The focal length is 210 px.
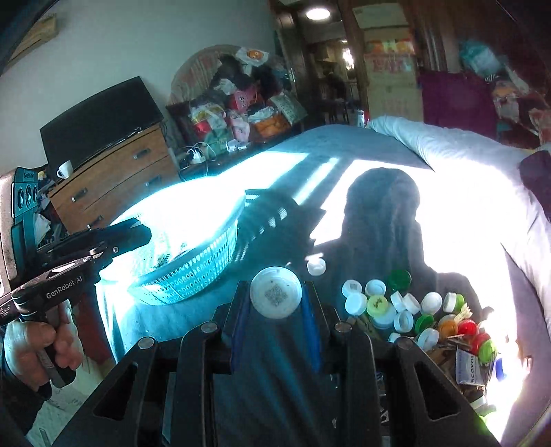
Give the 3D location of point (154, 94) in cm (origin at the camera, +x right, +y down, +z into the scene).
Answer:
(-93.2, -107.5, 118.8)

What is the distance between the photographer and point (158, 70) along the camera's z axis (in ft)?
3.694

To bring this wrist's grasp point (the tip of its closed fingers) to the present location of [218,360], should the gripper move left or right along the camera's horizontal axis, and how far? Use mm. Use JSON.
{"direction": "left", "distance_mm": 20}

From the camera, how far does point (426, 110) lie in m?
0.965

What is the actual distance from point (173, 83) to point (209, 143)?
0.672 meters

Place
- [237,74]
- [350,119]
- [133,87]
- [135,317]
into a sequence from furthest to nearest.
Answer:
[350,119] → [237,74] → [133,87] → [135,317]

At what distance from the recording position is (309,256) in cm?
37.0

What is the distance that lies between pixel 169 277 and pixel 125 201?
105.5 centimetres

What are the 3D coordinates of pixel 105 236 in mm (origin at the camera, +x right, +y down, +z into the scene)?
(-139, 3, 134)

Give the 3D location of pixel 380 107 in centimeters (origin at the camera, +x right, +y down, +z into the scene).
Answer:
(77.1, -91.4, 120.2)

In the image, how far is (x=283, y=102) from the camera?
5.631 feet

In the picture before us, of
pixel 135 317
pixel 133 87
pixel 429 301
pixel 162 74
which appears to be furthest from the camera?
pixel 162 74

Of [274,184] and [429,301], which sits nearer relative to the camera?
[429,301]

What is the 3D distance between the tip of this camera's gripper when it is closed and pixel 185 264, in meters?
0.176

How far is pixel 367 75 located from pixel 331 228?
1502mm

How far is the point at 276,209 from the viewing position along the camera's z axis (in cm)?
51.2

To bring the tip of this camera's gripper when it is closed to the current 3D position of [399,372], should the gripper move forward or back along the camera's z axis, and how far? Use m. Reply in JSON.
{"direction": "back", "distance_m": 0.081}

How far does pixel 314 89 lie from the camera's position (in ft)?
7.730

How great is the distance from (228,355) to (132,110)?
159.5cm

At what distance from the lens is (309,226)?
440mm

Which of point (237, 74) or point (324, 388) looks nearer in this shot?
point (324, 388)

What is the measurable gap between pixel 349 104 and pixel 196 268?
4.343 meters

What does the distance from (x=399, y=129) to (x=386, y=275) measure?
0.750 metres

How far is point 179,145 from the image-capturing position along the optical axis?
1.460m

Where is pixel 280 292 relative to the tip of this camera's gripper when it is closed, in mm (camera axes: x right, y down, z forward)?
(2, -4, -17)

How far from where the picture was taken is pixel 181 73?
126.7cm
